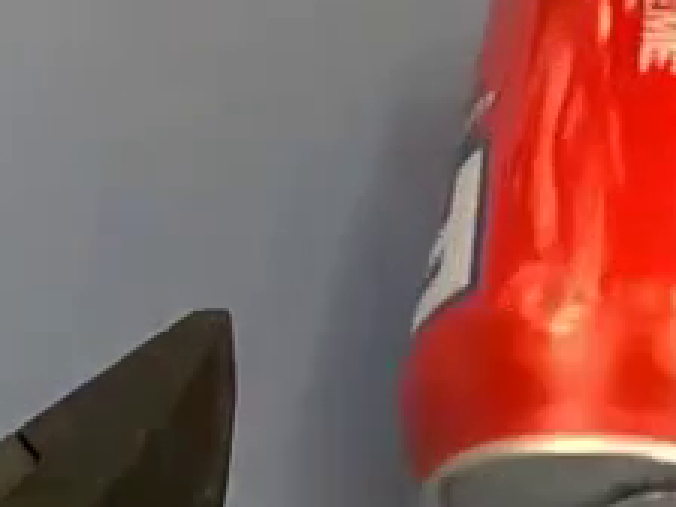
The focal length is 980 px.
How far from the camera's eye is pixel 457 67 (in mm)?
225

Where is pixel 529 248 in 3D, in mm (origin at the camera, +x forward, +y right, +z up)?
(128, 26, 1)

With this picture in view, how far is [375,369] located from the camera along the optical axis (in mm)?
176

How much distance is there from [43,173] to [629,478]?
0.397 feet

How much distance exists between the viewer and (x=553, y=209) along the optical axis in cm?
13.0

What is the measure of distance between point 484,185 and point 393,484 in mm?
55

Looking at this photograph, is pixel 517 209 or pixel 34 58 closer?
pixel 517 209

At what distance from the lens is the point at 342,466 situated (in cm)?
16.4

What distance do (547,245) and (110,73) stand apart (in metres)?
0.112

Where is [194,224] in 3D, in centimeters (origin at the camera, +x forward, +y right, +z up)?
(18.5, -2.6, 0.6)

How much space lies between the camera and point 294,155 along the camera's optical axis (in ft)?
0.656

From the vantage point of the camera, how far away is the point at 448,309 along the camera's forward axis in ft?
0.431

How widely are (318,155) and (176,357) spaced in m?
0.113

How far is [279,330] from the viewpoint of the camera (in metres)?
0.176

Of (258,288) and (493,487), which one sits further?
(258,288)

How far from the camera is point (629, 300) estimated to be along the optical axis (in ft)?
0.393

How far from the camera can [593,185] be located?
13.0 cm

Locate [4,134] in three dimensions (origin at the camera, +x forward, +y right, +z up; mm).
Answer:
(188, -62, 23)

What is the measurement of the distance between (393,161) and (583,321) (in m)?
0.092

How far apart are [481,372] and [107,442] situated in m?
0.059

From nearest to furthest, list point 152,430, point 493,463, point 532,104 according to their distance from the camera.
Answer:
point 152,430
point 493,463
point 532,104

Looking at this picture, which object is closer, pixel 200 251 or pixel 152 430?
pixel 152 430

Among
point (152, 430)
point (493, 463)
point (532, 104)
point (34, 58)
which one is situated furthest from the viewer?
point (34, 58)
